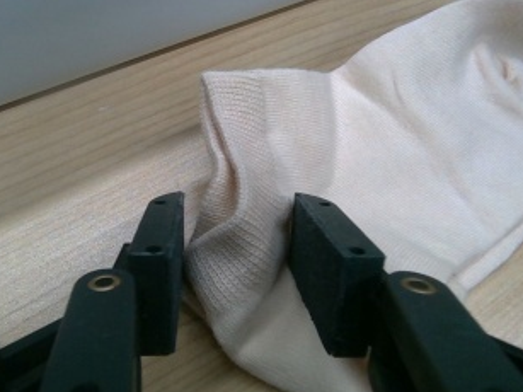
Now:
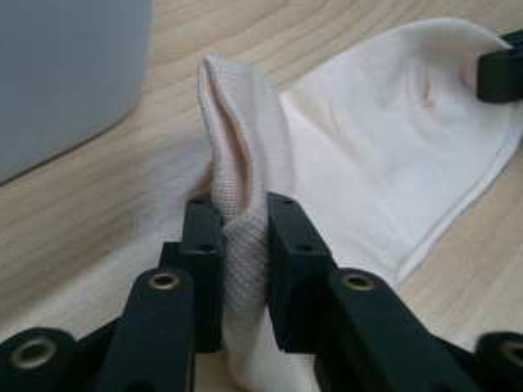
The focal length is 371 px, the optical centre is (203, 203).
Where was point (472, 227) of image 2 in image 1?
out of view
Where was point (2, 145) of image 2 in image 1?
out of view
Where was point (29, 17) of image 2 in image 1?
out of view
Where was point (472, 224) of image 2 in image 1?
out of view
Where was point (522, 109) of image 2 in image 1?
out of view
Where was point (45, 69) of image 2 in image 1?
out of view
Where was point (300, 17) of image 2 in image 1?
out of view
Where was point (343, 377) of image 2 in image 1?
on the gripper
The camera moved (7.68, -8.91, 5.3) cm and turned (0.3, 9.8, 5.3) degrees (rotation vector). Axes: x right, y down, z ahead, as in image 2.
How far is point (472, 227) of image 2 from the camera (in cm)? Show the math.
In image 1: out of view, so can't triangulate
Depth by eye ≈ 15.2 cm
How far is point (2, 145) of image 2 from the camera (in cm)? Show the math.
In image 1: out of view, so can't triangulate
Depth by eye ≈ 10.9 cm
